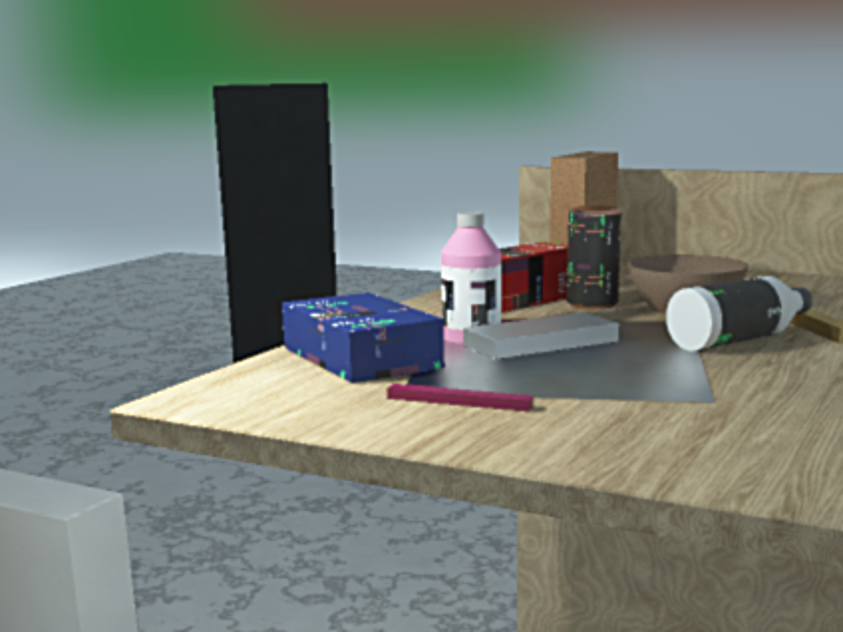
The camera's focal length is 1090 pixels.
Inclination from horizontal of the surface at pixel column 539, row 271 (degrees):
90
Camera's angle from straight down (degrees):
78
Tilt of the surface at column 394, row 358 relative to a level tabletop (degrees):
90
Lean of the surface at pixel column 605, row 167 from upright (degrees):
0
